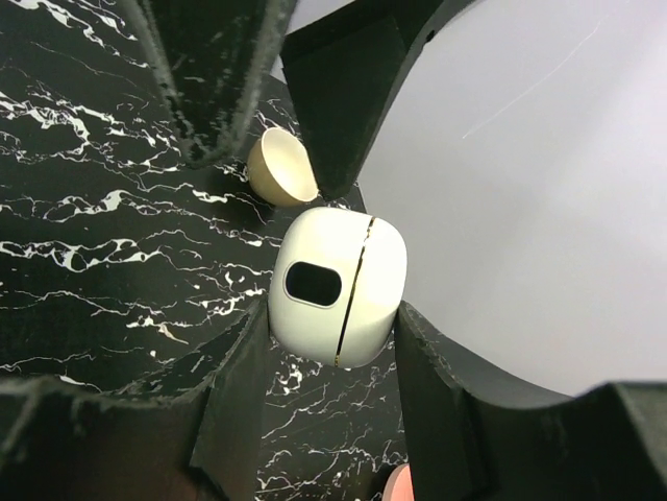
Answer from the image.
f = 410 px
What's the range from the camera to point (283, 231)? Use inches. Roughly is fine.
24
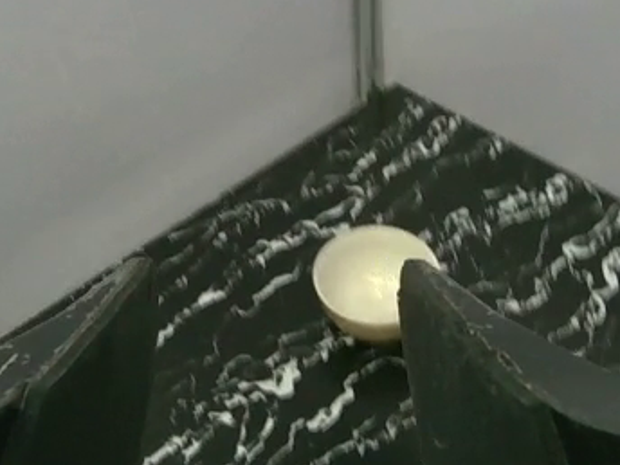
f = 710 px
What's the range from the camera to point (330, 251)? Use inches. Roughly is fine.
27
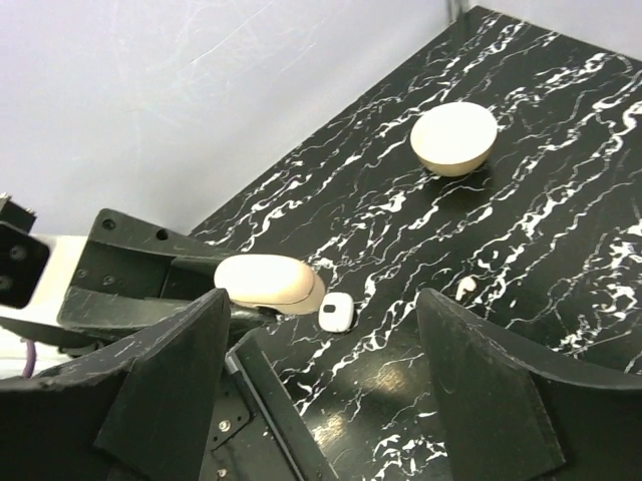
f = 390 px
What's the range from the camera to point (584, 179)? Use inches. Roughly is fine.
20
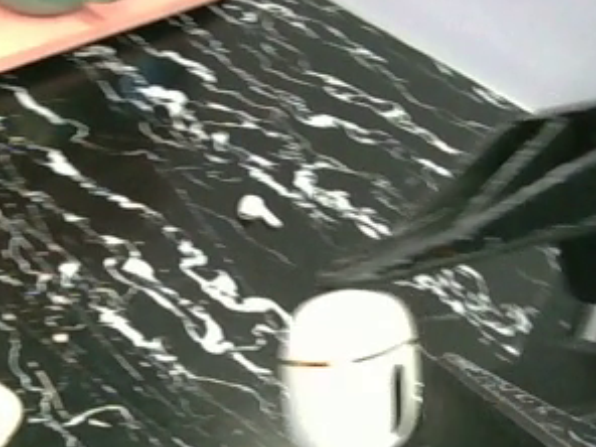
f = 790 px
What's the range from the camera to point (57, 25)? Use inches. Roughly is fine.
26
